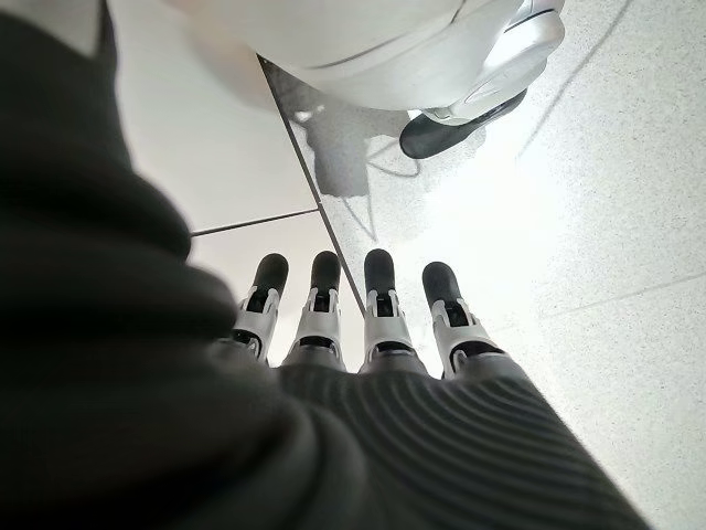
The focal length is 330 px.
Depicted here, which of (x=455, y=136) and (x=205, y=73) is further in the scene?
(x=455, y=136)

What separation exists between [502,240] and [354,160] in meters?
0.29

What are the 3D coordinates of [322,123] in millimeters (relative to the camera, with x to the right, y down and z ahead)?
(-4, -261, 597)

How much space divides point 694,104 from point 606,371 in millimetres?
411

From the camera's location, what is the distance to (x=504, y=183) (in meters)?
0.53

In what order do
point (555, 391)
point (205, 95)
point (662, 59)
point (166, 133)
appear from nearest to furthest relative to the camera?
point (166, 133), point (205, 95), point (662, 59), point (555, 391)

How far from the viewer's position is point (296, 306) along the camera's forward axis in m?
0.36

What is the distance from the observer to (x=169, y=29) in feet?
1.06

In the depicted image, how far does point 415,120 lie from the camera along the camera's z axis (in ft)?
1.75

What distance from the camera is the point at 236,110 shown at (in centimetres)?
39.4

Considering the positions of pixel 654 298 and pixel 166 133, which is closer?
pixel 166 133

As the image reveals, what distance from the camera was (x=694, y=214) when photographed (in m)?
0.45

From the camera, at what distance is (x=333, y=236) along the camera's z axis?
60.3 cm

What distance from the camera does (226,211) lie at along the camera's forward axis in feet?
0.99

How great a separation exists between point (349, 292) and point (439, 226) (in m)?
0.20

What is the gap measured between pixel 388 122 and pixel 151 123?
0.42 m

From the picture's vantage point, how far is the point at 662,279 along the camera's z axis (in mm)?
482

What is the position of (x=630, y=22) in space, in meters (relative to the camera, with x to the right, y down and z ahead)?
(0.422, -0.335, 0.433)

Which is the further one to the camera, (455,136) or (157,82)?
(455,136)

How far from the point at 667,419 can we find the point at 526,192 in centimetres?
43.2

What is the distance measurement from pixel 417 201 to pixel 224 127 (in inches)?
13.81

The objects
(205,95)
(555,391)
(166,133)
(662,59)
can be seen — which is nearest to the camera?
(166,133)

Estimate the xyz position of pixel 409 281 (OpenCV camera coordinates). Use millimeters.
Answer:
(158, 27, 607)
